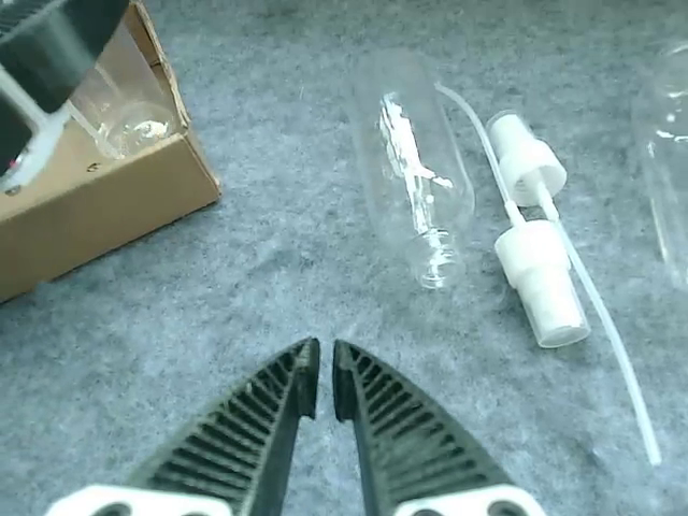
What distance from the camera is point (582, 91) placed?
235 millimetres

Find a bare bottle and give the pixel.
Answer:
[414,171]

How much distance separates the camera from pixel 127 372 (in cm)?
19.4

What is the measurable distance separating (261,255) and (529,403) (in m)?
0.123

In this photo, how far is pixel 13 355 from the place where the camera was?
20.9 centimetres

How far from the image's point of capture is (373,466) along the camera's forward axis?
0.084m

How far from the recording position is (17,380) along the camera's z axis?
0.660ft

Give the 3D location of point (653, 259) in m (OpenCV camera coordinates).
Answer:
(0.110, 0.000, 0.180)

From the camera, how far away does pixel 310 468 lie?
0.529 feet

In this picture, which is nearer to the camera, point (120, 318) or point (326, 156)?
point (120, 318)

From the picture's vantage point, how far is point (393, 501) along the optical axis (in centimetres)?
7.7

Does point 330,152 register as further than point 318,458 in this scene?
Yes

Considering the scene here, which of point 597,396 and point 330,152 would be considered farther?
point 330,152

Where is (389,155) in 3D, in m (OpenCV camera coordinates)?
(0.016, -0.049, 0.229)

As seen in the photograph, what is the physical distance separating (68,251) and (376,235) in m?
0.139

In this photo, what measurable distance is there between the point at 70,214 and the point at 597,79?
251 mm

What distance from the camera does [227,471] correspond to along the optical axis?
84 mm

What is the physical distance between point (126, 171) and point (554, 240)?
6.69 inches
